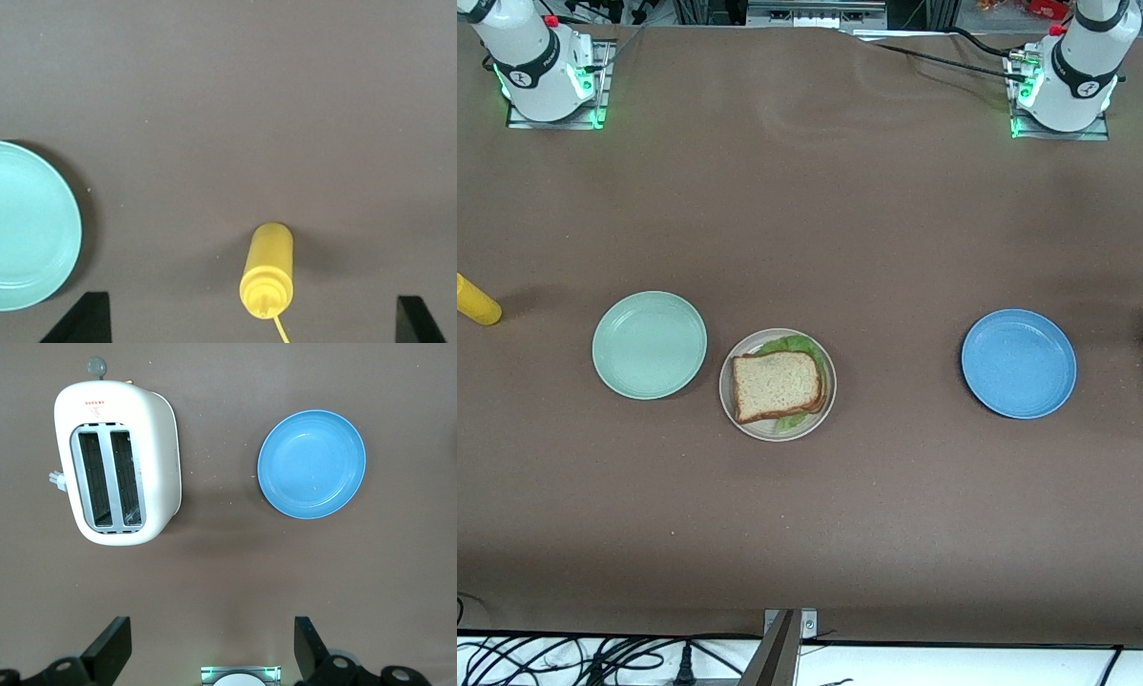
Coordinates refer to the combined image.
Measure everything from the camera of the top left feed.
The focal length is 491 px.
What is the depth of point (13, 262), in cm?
57.1
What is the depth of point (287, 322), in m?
0.583
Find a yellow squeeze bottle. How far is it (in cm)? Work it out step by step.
Pixel: (268, 267)
Edges: (241, 302), (294, 296)
Size in the image = √((294 − 241)² + (302 − 296)²) = 53 px
Physical size ≈ 4.7 cm
Distance from the camera = focal length × physical size / size in the image = 491 × 4.7 / 53 = 43.5 cm
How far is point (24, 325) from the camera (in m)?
0.586
